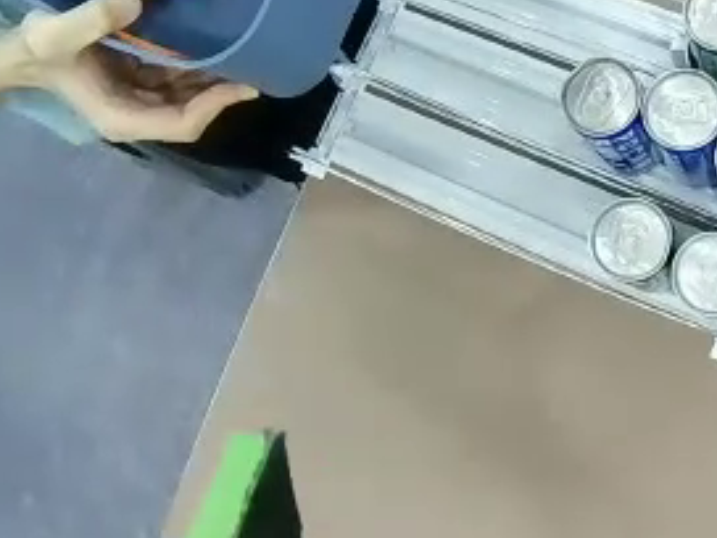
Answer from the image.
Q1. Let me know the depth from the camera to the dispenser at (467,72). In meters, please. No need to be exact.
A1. 0.74 meters.

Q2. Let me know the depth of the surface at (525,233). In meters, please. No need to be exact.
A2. 0.71 meters.

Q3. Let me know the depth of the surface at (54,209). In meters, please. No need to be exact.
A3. 2.08 meters.

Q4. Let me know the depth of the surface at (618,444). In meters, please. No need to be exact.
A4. 0.67 meters.

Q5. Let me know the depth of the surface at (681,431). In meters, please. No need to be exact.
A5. 0.66 meters.

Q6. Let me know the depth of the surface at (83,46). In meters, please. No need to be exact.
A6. 0.47 meters.

